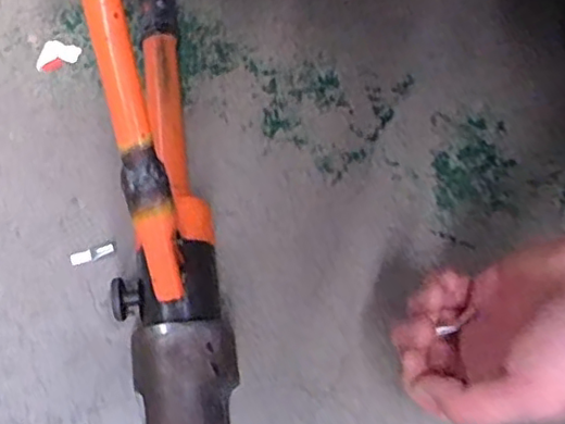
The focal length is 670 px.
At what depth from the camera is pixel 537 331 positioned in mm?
354

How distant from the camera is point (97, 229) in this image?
459 millimetres

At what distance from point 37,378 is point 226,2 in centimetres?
32.4

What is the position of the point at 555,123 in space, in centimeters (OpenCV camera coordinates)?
(19.7, -6.9, 55.2)

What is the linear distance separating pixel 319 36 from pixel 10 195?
0.890 feet

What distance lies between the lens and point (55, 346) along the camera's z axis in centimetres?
42.9

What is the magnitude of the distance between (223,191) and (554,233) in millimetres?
230

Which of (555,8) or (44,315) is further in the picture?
(555,8)

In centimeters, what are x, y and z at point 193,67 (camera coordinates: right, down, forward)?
(-7.0, -11.2, 51.2)

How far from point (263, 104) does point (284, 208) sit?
81mm

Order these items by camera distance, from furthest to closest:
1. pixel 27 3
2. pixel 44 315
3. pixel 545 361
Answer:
pixel 27 3 > pixel 44 315 > pixel 545 361

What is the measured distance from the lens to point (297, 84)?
1.713 feet

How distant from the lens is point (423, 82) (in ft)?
1.782

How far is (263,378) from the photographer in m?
0.453

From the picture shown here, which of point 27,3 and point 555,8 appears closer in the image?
point 27,3

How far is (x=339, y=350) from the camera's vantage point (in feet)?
1.546

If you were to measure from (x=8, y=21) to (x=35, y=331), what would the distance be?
0.245 meters

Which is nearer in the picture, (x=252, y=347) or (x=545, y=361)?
(x=545, y=361)

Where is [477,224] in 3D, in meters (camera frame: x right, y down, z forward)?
(0.130, 0.006, 0.511)

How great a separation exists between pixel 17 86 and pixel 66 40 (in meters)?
0.054

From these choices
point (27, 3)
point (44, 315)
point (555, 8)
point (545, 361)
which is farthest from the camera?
point (555, 8)

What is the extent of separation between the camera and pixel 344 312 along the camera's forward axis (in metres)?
0.480

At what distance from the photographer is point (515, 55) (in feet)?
1.857
